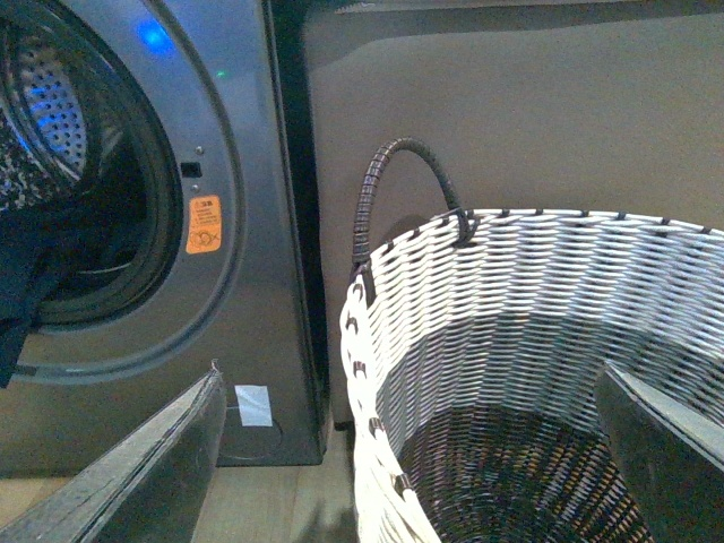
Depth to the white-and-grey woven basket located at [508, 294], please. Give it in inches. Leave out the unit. 16.6
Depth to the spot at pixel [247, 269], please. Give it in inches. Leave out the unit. 17.4
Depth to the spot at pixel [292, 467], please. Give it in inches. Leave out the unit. 24.5
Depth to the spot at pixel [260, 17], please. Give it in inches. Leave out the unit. 12.3
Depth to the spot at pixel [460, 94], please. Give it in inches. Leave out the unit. 13.1
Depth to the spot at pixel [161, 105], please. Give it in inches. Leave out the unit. 14.1
